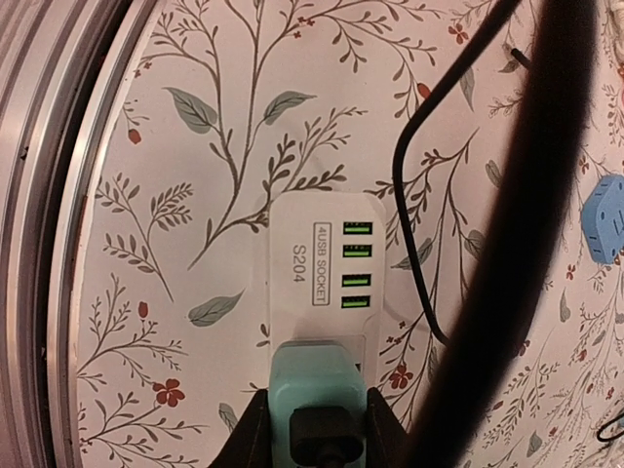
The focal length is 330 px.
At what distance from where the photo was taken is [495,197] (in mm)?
180

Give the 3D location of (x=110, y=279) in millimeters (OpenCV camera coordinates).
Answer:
(-104, 24, 148)

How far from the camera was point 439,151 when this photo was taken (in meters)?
0.172

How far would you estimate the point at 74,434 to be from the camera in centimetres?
15.2

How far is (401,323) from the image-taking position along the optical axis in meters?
0.175

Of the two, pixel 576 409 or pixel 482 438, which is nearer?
pixel 482 438

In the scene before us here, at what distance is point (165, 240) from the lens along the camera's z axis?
152mm

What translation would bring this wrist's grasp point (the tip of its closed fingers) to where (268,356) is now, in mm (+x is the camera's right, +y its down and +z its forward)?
(-25, 12, 71)

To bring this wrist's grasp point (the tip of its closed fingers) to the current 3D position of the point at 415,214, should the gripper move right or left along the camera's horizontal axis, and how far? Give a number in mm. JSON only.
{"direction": "right", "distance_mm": 53}

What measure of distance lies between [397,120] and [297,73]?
5.7 cm

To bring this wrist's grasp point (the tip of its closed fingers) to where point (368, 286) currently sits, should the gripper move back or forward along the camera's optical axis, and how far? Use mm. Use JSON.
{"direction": "forward", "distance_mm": 45}

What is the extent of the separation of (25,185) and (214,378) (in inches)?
5.93

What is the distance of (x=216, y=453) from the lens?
163 mm

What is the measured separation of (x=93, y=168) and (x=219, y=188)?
7.5cm

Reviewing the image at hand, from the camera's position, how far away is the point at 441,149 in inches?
6.77

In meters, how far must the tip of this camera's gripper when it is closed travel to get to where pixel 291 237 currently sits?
0.064

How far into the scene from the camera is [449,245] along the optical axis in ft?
0.579

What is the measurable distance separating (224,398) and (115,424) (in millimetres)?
75

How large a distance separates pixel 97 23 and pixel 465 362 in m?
0.305

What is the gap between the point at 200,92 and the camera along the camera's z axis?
149 millimetres

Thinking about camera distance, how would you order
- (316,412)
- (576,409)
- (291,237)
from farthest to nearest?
(576,409), (291,237), (316,412)

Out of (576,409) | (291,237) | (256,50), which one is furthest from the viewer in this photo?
(576,409)

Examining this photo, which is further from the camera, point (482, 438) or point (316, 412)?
point (482, 438)

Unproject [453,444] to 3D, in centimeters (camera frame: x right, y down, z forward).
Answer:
(10.1, 15.2, 19.1)

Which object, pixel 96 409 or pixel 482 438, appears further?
pixel 482 438

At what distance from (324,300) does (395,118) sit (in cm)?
10.2

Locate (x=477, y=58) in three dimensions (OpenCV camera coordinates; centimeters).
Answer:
(10.3, -11.0, 17.3)
